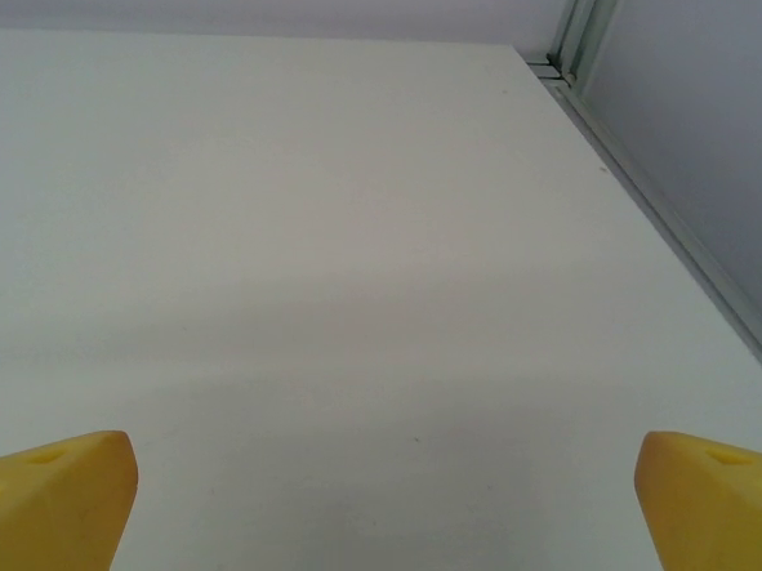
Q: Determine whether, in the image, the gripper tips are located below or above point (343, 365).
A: Below.
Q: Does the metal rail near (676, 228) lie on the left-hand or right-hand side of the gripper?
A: Right.
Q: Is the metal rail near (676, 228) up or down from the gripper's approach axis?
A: Down.
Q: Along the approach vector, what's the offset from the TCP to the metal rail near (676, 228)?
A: 10 in.
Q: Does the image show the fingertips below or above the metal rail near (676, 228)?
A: Below.
